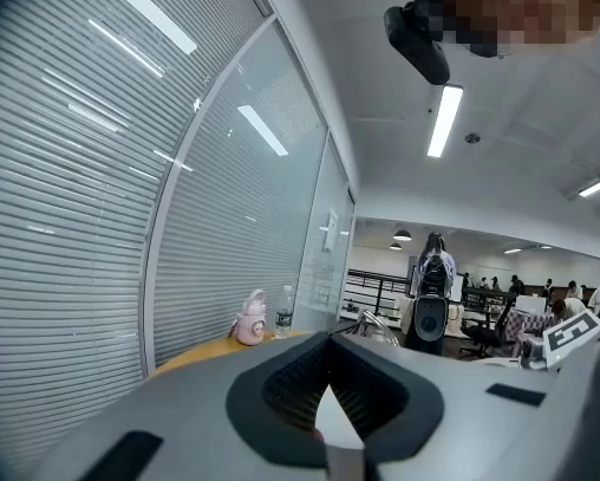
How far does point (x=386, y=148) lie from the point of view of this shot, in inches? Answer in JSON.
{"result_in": 117.2}
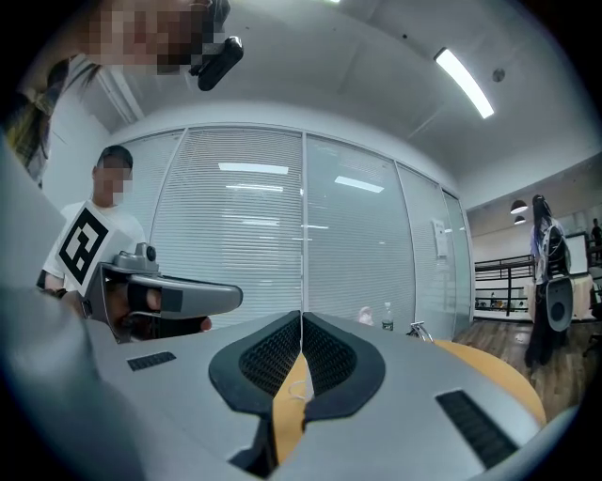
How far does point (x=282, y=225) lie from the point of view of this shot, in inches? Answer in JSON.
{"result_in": 35.2}
